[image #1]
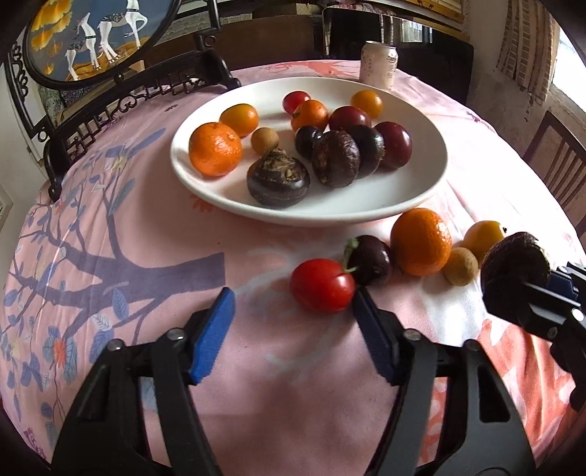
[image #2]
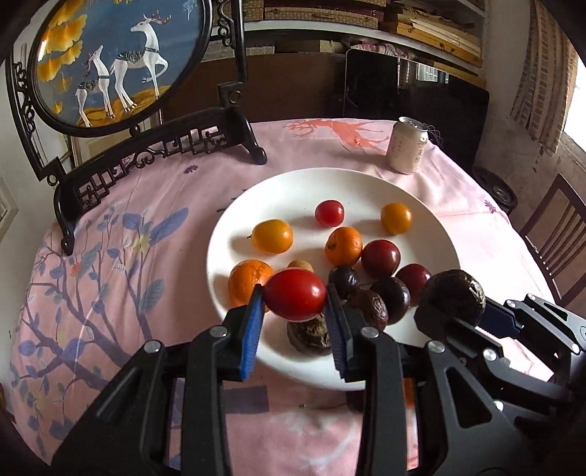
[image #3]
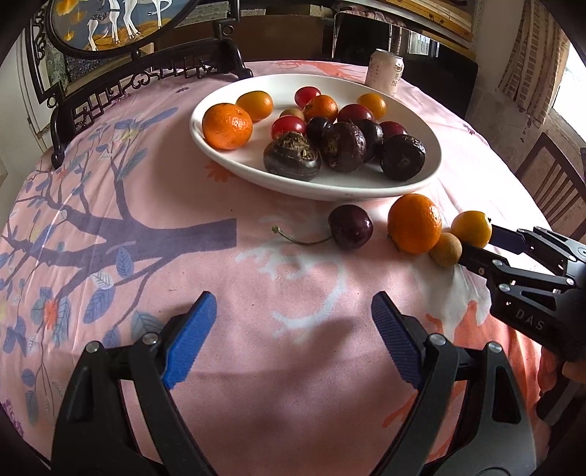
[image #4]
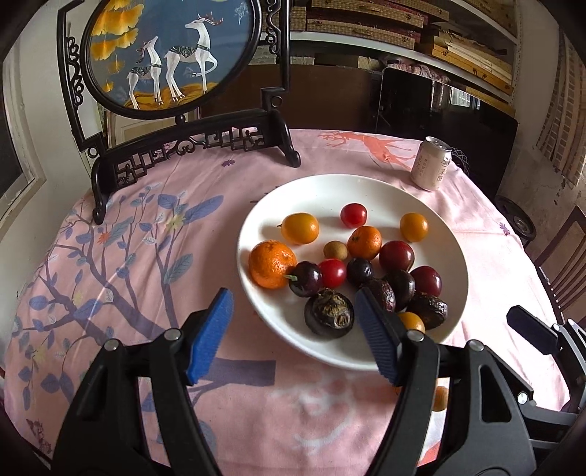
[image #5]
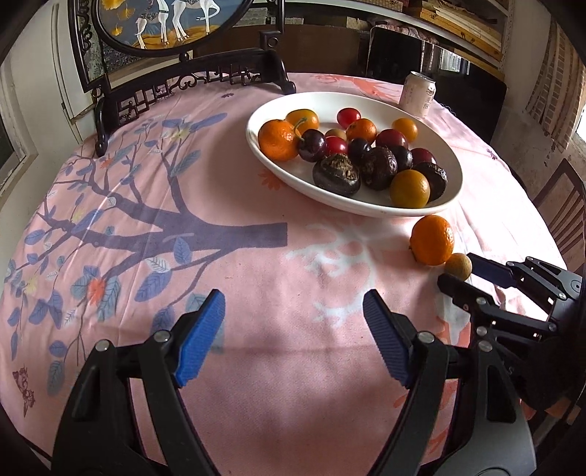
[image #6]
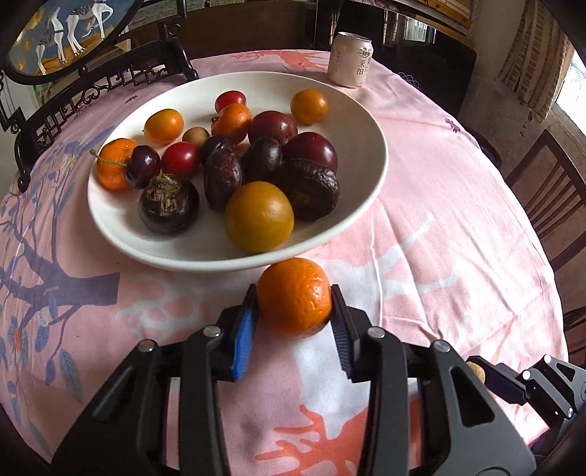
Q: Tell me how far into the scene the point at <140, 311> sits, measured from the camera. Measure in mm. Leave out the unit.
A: 111
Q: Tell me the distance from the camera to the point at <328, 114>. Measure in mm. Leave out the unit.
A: 208
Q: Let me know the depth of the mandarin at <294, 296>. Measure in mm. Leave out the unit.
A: 93
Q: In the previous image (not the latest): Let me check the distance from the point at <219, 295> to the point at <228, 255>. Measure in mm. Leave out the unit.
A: 56
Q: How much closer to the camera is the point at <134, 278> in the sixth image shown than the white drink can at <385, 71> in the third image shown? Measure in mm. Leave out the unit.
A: 180
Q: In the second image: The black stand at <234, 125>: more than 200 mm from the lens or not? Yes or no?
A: Yes
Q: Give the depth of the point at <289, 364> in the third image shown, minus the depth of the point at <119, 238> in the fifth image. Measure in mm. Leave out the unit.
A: -67
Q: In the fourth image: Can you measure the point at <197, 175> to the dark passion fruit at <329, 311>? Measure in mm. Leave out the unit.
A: 323
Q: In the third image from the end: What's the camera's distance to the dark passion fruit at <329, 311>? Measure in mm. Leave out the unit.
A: 167
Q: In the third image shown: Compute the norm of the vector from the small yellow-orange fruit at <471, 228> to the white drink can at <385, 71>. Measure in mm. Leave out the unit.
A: 331
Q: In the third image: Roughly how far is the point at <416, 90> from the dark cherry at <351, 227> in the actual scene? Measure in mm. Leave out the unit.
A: 493
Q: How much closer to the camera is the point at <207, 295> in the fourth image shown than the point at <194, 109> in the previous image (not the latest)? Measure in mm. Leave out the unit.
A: 123
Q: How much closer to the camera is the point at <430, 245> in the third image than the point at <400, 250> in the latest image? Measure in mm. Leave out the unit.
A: 21
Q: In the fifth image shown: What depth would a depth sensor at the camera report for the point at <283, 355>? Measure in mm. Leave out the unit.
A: 125
